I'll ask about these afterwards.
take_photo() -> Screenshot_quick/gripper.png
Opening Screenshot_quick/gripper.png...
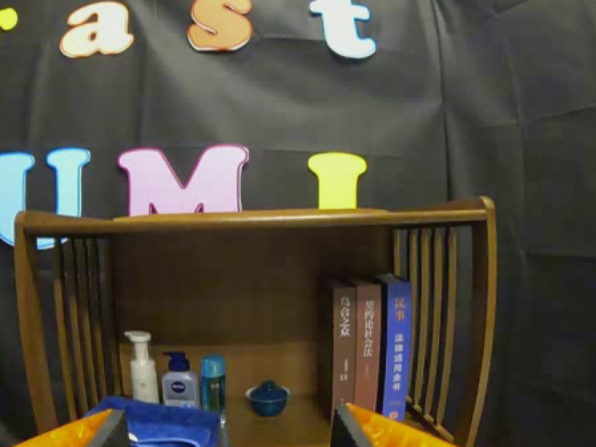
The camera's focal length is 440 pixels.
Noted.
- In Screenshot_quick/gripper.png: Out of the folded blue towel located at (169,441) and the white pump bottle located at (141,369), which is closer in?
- the folded blue towel
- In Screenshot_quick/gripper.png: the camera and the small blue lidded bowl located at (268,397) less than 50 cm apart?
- no
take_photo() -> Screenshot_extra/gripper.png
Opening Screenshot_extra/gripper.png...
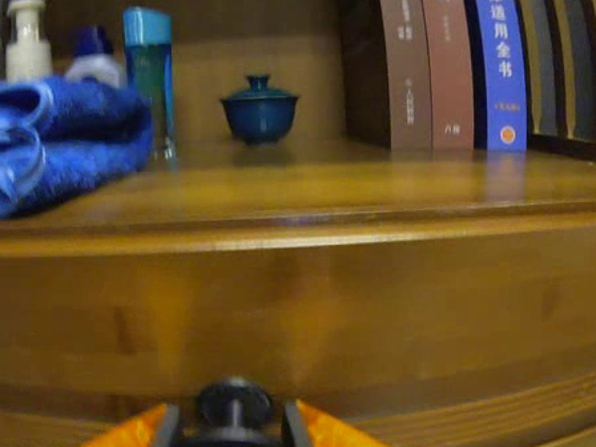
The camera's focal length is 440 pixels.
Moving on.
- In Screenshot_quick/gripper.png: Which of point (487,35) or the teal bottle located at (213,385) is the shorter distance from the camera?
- the teal bottle located at (213,385)
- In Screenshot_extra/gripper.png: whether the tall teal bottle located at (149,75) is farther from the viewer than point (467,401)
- yes
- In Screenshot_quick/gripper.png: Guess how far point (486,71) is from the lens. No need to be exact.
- 119 cm
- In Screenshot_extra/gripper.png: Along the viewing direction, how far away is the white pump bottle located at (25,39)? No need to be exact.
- 30 cm
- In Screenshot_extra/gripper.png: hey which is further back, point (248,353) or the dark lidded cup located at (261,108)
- the dark lidded cup located at (261,108)
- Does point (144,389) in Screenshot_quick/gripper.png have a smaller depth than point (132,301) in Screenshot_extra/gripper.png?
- no
